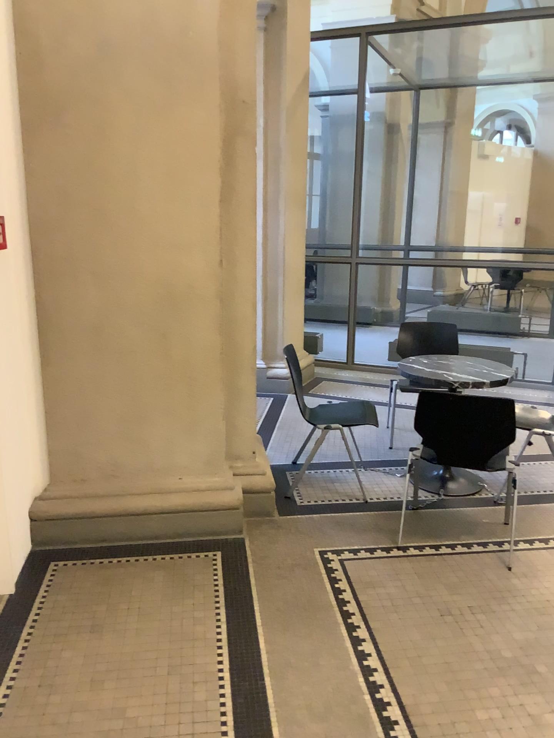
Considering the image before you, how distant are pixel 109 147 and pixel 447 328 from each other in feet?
9.20

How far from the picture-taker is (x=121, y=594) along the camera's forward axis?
2.58 m

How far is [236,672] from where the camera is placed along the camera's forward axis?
7.05 feet

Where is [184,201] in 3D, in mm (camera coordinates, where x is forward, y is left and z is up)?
(2773, 413, 720)

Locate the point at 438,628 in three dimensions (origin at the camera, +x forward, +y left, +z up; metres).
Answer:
(2.38, -0.63, -1.04)

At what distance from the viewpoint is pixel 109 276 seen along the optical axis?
9.22ft

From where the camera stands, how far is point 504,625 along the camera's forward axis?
7.86 feet

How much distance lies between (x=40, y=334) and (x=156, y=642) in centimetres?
146

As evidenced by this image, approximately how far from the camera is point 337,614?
2461 millimetres

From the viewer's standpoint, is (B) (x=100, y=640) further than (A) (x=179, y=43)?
No

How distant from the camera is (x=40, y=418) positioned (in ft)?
9.57

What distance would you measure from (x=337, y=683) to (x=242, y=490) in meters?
1.40

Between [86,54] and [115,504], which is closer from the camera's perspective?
[86,54]

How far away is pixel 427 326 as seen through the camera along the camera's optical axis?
457 centimetres

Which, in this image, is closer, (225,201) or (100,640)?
(100,640)

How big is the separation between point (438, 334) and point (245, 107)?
7.43 feet

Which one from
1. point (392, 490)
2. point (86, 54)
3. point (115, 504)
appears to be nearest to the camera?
point (86, 54)

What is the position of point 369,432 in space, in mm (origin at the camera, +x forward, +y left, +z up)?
(4422, -675, -517)

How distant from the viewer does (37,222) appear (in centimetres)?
272

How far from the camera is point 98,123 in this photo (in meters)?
2.65

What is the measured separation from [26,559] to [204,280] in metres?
1.52

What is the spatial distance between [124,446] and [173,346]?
560 mm

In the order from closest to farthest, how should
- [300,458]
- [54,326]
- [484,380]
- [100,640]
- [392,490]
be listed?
[100,640], [54,326], [484,380], [392,490], [300,458]
